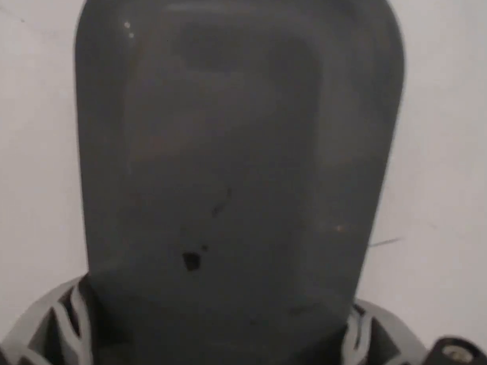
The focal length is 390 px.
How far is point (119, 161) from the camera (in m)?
0.08
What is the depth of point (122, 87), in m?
0.07
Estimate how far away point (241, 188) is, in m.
0.07
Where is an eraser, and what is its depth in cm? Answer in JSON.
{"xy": [232, 171], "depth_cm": 7.4}
